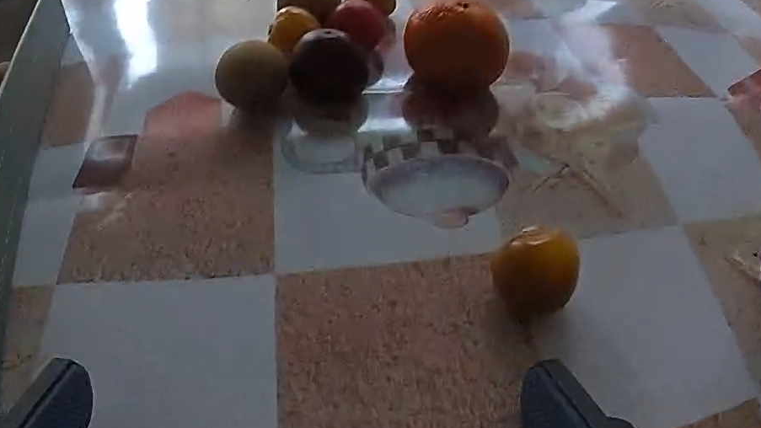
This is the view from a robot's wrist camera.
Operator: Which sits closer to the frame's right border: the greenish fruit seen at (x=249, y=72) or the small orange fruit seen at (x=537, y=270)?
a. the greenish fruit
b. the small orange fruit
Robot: b.
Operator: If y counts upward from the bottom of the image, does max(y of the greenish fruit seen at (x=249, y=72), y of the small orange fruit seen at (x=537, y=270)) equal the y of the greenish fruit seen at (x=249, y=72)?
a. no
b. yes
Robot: b.
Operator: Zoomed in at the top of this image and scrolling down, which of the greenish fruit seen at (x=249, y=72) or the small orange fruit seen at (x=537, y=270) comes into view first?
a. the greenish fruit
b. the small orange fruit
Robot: a.
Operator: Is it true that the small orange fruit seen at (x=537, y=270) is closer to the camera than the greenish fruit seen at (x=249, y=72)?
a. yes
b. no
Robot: a.
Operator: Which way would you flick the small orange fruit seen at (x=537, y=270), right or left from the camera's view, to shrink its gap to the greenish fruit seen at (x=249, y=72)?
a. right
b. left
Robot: b.
